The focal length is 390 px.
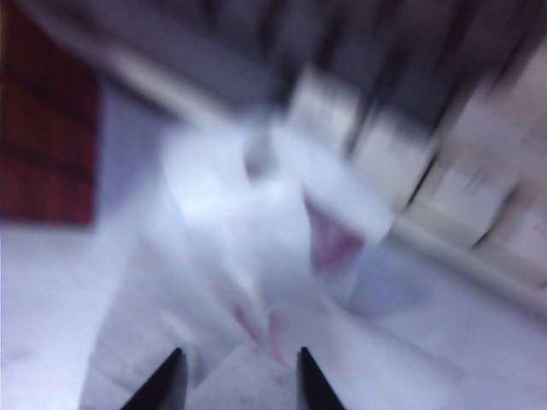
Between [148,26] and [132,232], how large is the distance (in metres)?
0.077

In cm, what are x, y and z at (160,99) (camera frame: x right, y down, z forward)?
(-4.1, -3.6, 13.5)

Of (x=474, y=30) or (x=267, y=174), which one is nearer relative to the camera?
(x=474, y=30)

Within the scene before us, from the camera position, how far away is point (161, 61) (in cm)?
12.5

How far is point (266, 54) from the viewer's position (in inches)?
4.70

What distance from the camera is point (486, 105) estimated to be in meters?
0.113

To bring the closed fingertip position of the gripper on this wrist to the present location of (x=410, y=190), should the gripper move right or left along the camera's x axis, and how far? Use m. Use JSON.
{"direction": "right", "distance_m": 0.050}

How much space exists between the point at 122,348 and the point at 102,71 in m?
0.107

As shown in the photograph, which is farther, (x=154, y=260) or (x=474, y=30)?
(x=154, y=260)

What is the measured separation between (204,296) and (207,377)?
30mm

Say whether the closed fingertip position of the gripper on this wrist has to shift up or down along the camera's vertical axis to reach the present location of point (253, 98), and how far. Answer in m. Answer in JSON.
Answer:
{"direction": "up", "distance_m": 0.071}

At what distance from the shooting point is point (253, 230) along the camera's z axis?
155 millimetres

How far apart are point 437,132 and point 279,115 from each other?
0.048m

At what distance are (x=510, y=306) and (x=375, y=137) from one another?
0.090m

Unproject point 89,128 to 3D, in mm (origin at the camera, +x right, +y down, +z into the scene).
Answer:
(-73, -29, 151)

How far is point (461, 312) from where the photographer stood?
0.150m

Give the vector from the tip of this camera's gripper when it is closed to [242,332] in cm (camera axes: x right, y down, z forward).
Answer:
(-0.5, 1.3, 5.5)

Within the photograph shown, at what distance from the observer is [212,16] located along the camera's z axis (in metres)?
0.120

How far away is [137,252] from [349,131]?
3.72 inches

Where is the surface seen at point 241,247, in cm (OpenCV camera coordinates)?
(-1.5, 1.7, 15.4)

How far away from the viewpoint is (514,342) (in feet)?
0.487

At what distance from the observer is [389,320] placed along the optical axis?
5.92 inches

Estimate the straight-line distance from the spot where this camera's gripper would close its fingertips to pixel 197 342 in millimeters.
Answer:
62

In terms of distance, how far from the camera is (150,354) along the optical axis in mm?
150
